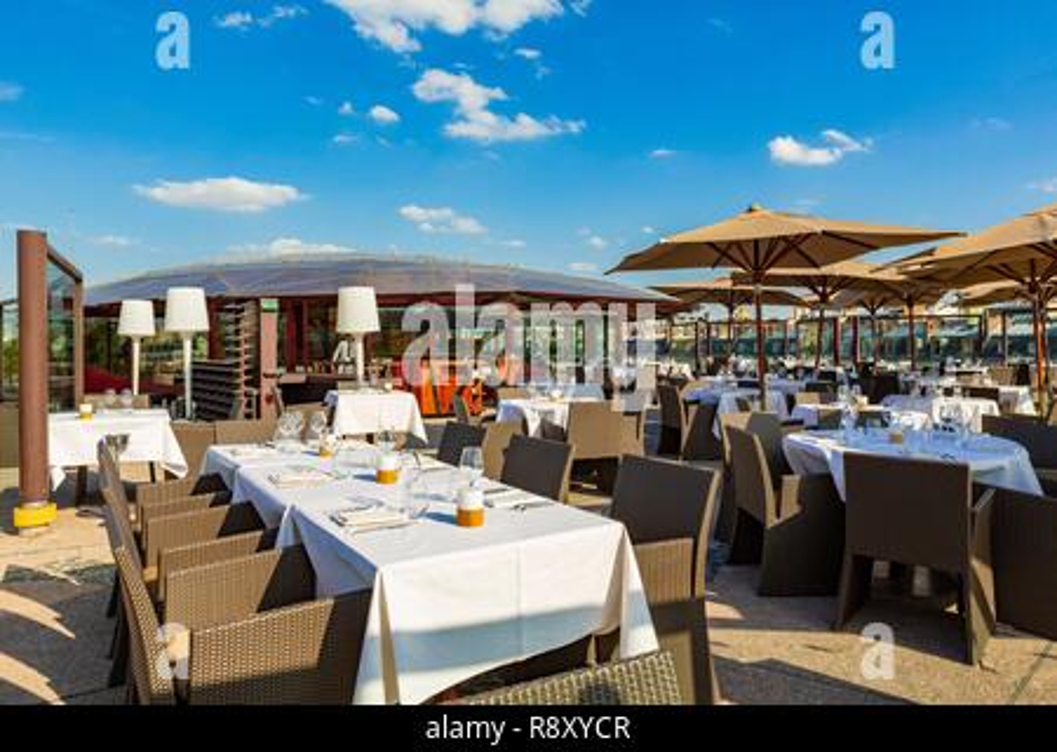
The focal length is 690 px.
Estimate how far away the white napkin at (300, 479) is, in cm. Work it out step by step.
Edge pixels: (268, 477), (332, 477)
True span ≈ 29.0 cm
Span in the image = 332 - 268 = 64 px
Distance from the camera = focal length * true span / span in the image = 690 * 29.0 / 64 = 312.7 cm
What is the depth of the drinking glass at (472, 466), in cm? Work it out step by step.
Edge pixels: (472, 446), (470, 487)
True span ≈ 17.0 cm
Span in the image = sqrt((472 - 470)^2 + (487 - 446)^2) = 41 px
Distance from the camera = focal length * true span / span in the image = 690 * 17.0 / 41 = 286.1 cm
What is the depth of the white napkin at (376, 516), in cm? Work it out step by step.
Edge pixels: (332, 520), (409, 513)
True span ≈ 26.9 cm
Span in the image = sqrt((409 - 332)^2 + (520 - 513)^2) = 77 px
Distance from the camera = focal length * true span / span in the image = 690 * 26.9 / 77 = 241.1 cm
